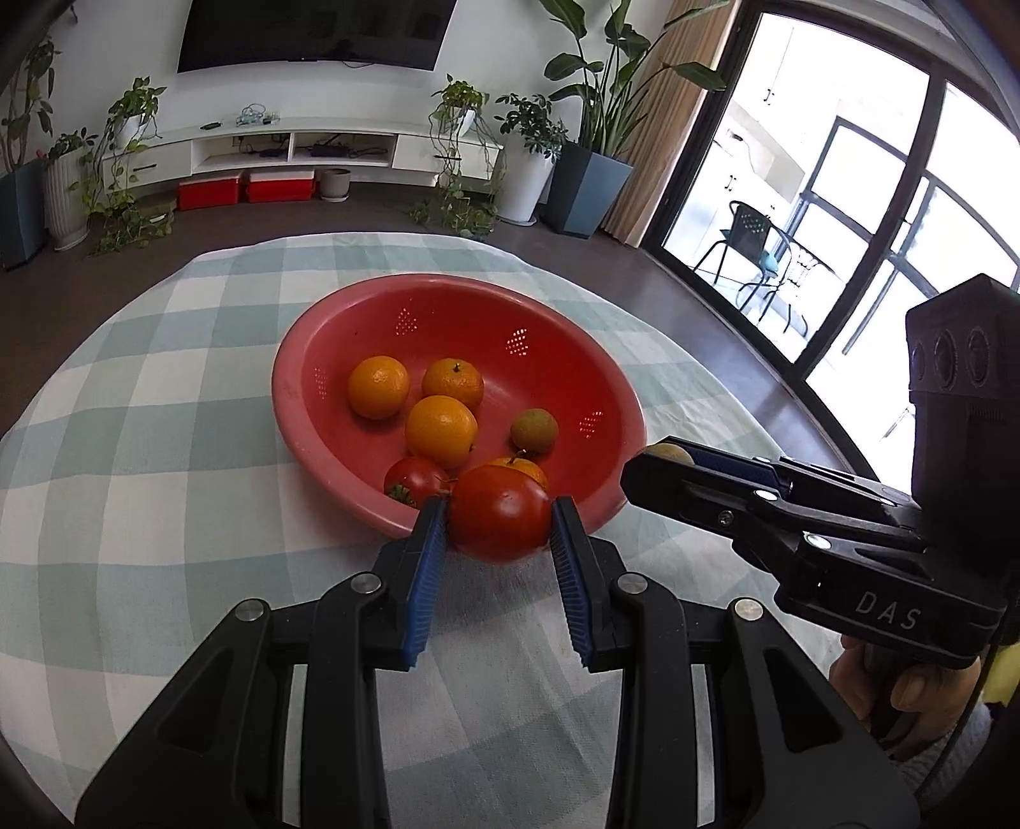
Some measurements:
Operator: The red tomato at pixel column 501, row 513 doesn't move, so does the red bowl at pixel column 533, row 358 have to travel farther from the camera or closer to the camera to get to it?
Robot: Closer.
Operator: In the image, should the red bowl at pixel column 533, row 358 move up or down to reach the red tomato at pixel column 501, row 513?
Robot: Down.
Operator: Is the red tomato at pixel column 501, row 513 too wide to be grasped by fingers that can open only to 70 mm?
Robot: No.
